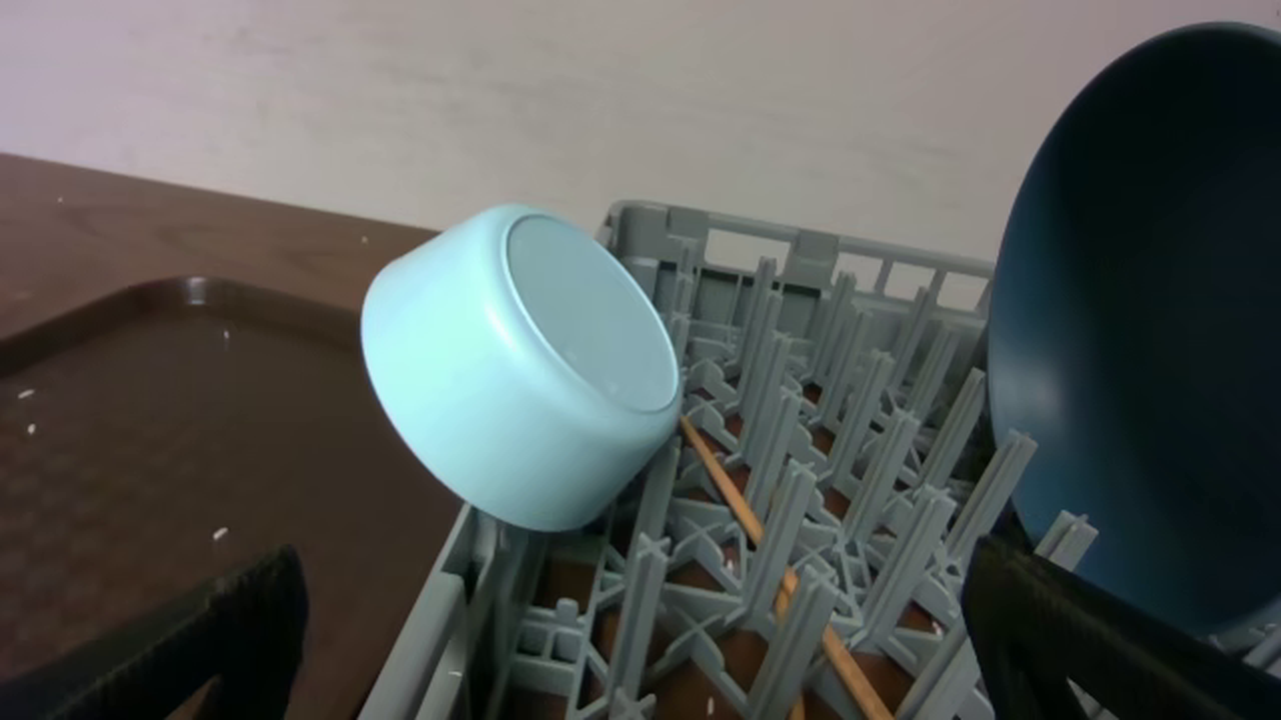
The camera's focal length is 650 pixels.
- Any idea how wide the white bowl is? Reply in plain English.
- The white bowl: about 10.2 centimetres.
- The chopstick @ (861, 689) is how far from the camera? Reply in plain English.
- The depth is 23.2 centimetres.
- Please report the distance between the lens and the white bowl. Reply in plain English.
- That's 18.2 centimetres.
